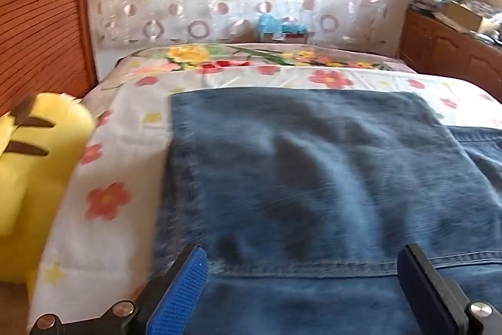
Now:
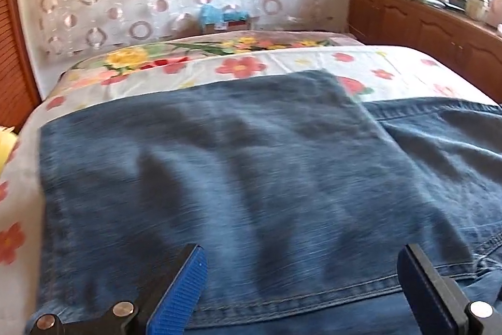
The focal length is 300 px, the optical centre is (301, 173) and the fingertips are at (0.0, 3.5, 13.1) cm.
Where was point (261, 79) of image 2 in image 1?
[369, 93]
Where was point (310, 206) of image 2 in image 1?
[417, 196]
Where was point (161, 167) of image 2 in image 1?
[297, 151]
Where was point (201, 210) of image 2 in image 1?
[336, 188]
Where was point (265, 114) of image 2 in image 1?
[375, 122]
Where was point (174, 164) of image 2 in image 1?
[308, 150]
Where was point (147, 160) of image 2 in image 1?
[283, 143]
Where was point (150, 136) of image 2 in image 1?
[282, 123]
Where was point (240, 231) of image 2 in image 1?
[366, 209]
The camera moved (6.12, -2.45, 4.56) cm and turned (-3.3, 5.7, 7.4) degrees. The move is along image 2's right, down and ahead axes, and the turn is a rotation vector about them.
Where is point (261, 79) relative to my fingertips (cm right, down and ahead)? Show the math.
In image 1: (369, 93)
Lens distortion: too large to triangulate
Depth ≈ 24.1 cm
Right of the camera ≈ -3.3 cm
Down from the camera ≈ -7.9 cm
Offset = (right, down, depth) − fingertips = (-3.3, -7.9, 24.1) − (0.0, 3.5, 13.1) = (-3.3, -11.4, 11.0) cm
If I closed now, would that point be between the fingertips? no
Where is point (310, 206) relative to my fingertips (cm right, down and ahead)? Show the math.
In image 1: (417, 196)
Lens distortion: too large to triangulate
Depth ≈ 17.9 cm
Right of the camera = (x − centre x) × depth ÷ focal length = (310 − 301) × 17.9 ÷ 300 = 0.5 cm
Down from the camera = (y − centre y) × depth ÷ focal length = (206 − 173) × 17.9 ÷ 300 = 2.0 cm
Offset = (right, down, depth) − fingertips = (0.5, 2.0, 17.9) − (0.0, 3.5, 13.1) = (0.5, -1.5, 4.8) cm
If I closed now, would that point be between the fingertips? no
